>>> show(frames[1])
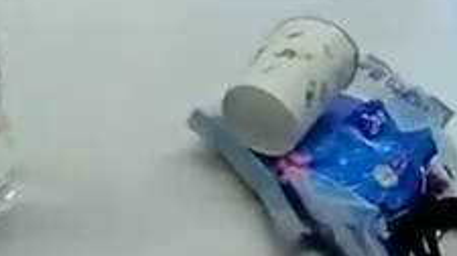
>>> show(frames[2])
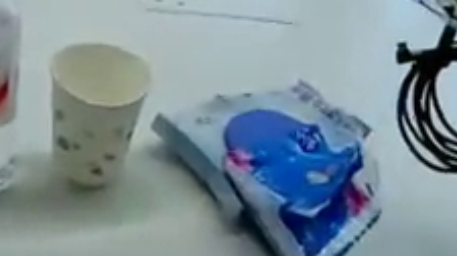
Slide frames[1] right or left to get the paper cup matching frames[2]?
left
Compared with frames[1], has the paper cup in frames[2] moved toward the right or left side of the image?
left
